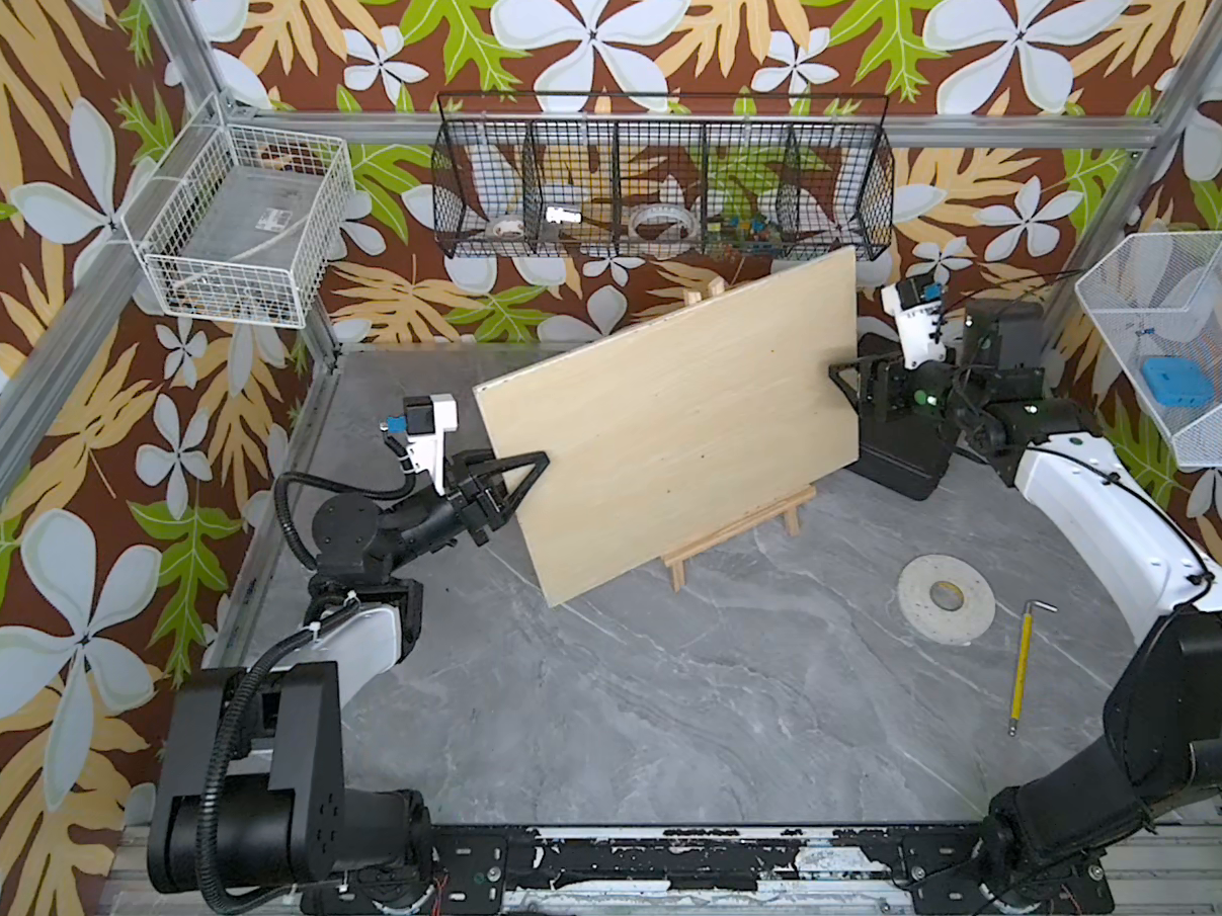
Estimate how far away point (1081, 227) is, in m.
1.09
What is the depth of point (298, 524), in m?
1.02
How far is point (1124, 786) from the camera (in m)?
0.52
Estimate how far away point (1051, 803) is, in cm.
61.7
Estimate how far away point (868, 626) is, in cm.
93.5
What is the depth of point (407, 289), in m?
1.18
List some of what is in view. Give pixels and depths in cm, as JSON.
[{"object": "blue sponge", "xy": [1182, 382], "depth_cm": 83.2}, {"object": "white tape roll in basket", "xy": [659, 221], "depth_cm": 100.0}, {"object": "black wire basket", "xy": [621, 172], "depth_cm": 98.6}]
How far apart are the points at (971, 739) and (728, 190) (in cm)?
74.3
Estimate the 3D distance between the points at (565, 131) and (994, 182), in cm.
59.0
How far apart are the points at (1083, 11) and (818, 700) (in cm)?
85.6
